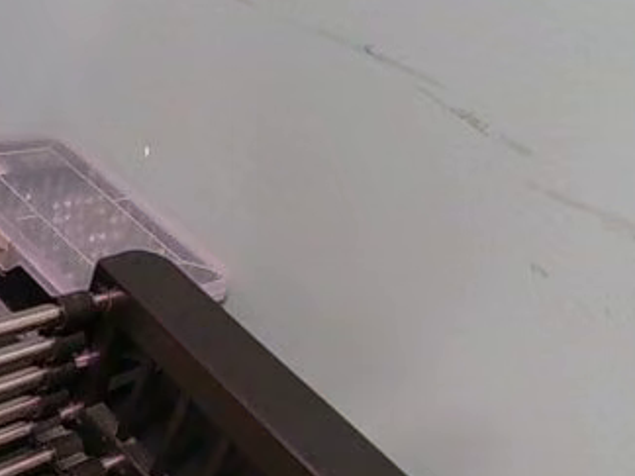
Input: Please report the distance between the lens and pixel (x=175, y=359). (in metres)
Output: Around 0.275 metres.
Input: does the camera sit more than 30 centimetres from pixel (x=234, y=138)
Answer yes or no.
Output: yes
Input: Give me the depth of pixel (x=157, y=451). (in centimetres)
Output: That's 29.9 centimetres.
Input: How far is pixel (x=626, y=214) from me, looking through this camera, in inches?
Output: Maybe 11.1 inches.
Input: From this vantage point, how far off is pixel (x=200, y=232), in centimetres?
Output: Its depth is about 41.0 centimetres.
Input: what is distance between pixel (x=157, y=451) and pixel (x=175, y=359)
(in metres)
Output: 0.049 metres
